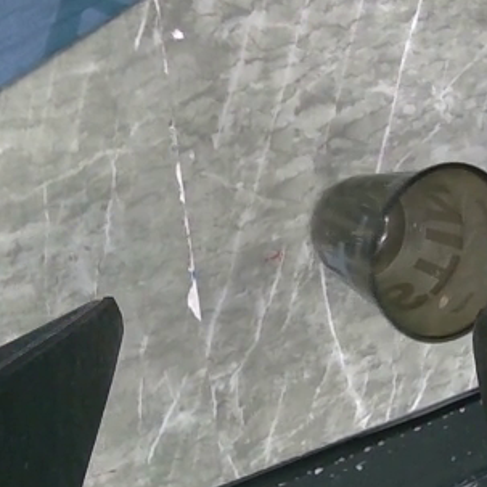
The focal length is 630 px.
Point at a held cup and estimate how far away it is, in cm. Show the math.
Pixel: (428, 251)
Opposite edges: (361, 296), (485, 172)
Span in the image = sqrt((485 - 361)^2 + (296 - 172)^2) = 175 px
Real span ≈ 8.5 cm
Distance = focal length * real span / span in the image = 630 * 8.5 / 175 = 30.6 cm
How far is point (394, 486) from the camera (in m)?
0.436
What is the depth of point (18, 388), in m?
0.101
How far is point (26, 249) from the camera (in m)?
0.299
